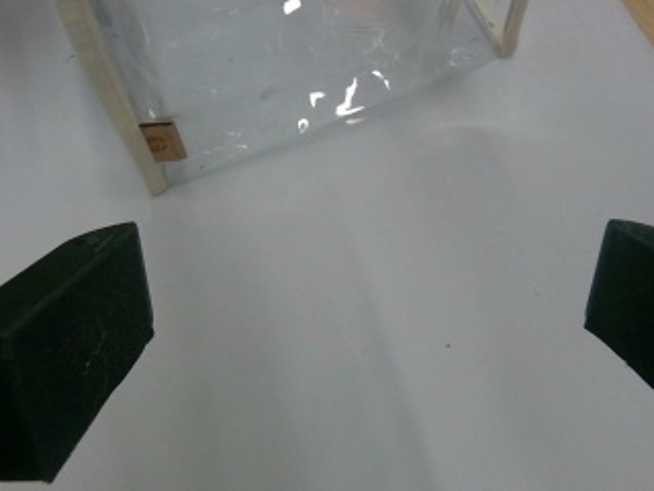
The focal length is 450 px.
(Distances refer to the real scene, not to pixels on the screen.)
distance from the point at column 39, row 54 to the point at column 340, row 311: 0.272 meters.
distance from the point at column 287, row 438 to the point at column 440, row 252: 0.132 meters.
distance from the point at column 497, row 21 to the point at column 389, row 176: 0.129 meters.
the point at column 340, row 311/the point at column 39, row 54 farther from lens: The point at column 39, row 54.
